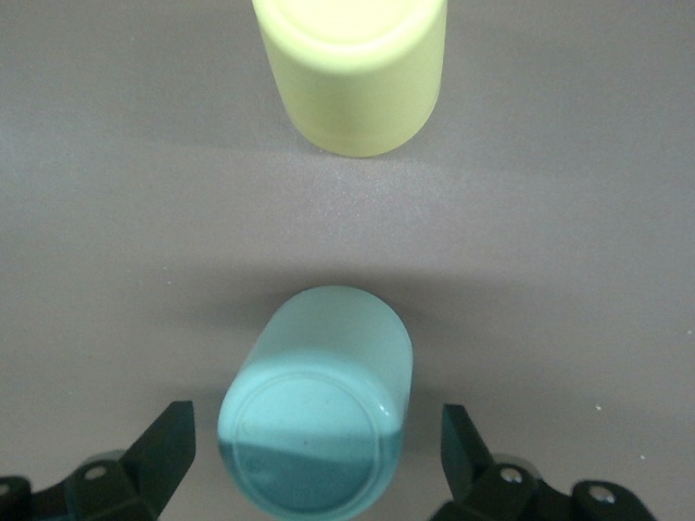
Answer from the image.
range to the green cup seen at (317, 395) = 12 centimetres
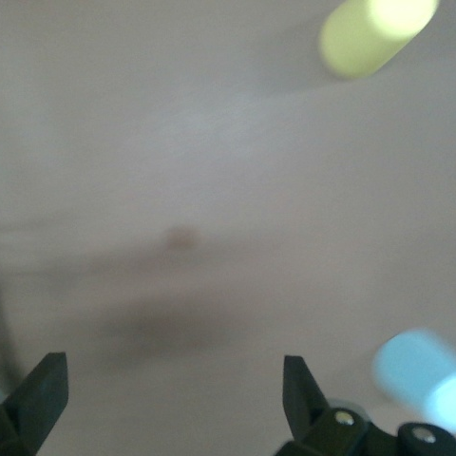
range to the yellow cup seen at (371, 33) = 31 centimetres
